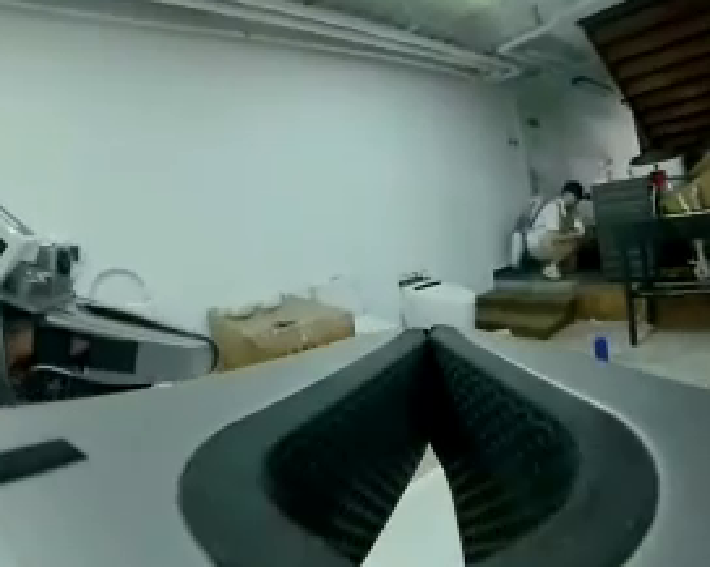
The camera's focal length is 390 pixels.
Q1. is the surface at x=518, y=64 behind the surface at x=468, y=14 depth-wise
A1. Yes

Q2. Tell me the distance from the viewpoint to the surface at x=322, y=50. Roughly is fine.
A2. Approximately 3.0 meters

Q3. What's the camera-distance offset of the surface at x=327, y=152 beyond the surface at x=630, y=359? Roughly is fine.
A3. Approximately 0.7 meters

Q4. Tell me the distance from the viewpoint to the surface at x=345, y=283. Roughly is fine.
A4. Approximately 3.1 meters

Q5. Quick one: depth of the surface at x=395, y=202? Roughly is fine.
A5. Approximately 3.5 meters

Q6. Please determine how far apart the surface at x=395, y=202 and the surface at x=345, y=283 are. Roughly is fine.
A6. Approximately 0.9 meters

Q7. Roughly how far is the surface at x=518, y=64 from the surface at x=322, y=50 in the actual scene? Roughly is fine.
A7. Approximately 2.4 meters

